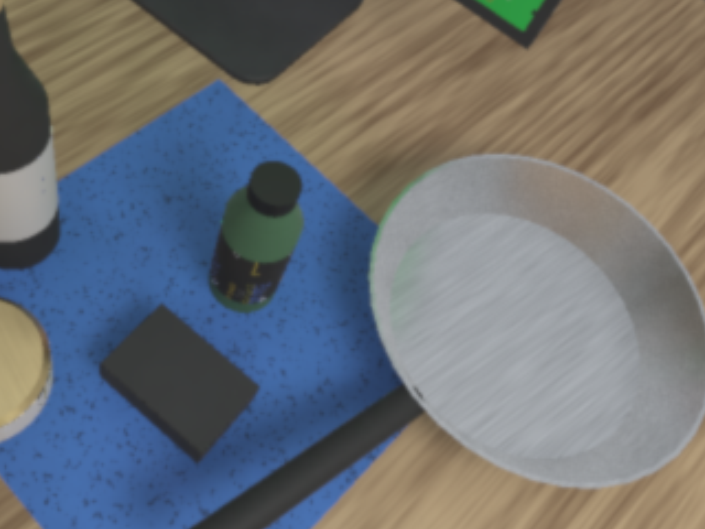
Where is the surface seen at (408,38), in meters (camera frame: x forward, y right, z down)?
(0.697, 0.049, -0.199)

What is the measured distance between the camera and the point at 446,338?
561 mm

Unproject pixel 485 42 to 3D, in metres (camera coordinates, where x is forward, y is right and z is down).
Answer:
(0.719, 0.118, -0.199)

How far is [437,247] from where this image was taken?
23.39 inches

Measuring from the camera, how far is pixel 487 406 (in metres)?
0.546

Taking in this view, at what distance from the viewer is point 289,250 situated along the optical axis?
469mm

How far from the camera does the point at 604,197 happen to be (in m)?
0.609

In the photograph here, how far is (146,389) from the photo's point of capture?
1.522 ft

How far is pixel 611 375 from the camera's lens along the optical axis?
58.3cm

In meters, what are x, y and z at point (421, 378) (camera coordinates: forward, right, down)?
(0.542, 0.045, 0.076)

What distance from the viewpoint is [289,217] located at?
45.0 cm

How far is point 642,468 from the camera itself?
0.512 m
